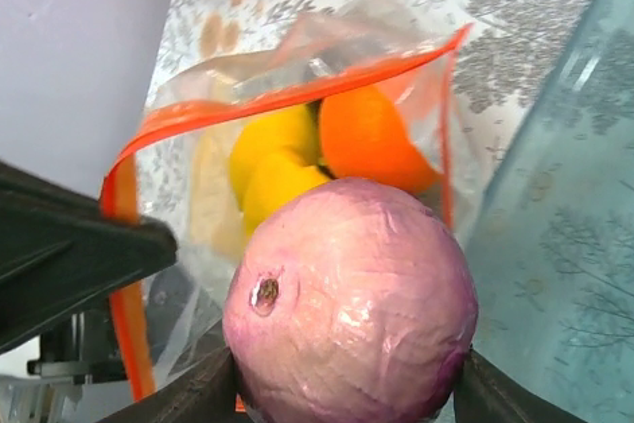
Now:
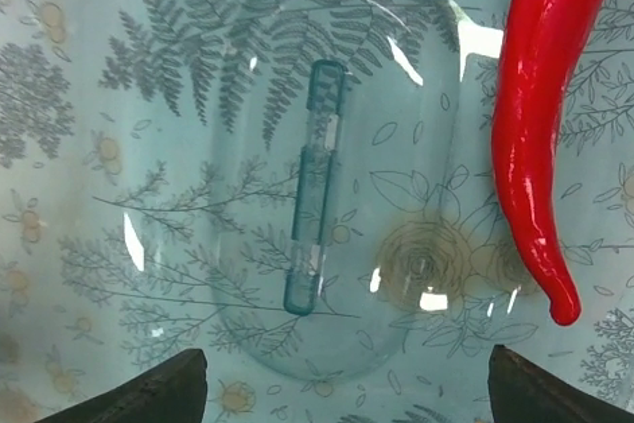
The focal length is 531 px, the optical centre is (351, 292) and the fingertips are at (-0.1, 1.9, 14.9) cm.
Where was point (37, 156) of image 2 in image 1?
[583, 129]
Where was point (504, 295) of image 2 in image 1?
out of view
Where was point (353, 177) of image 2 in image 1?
out of view
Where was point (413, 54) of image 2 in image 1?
out of view
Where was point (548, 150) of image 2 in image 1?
out of view
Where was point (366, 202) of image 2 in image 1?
out of view
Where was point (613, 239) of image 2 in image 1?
out of view
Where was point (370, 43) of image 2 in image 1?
out of view
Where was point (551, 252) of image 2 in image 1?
out of view
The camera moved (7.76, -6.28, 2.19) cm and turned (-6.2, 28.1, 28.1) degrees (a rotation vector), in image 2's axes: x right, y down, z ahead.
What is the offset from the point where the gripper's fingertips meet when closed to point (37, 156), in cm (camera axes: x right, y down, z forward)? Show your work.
Match in image 1: (583, 129)
Lens distortion: small
Without the rotation = (583, 129) rotated by (6.2, -28.1, -28.1) degrees = (207, 46)
Parallax in x = 207 - 37 = 170 px
Pixels from centre = 207 - 351 = -144 px
Depth = (focal length * move right - pixels from centre * move ahead) / parallax = (531 * 7.76 - (-144) * 2.19) / 170 = (4120.56 - (-315.36)) / 170 = 4435.92 / 170 = 26.1 cm
Right of the camera: about -15.7 cm
Down from the camera: about -6.8 cm
Offset = (right, down, depth) - fingertips = (-15.7, -6.8, 26.1) - (-0.1, 1.9, 14.9) = (-15.6, -8.7, 11.2) cm
Would the fingertips close on that exact spot? no
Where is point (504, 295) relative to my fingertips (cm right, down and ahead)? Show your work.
Match in image 1: out of view, so can't triangulate
Depth by eye: about 22.2 cm
Right of the camera = (x - centre x) * depth / focal length = (504 - 351) * 22.2 / 531 = 6.4 cm
Down from the camera = (y - centre y) * depth / focal length = (295 - 292) * 22.2 / 531 = 0.1 cm
Offset = (right, down, depth) - fingertips = (6.4, 0.1, 22.2) - (-0.1, 1.9, 14.9) = (6.5, -1.8, 7.3) cm
Would the fingertips close on that exact spot? no
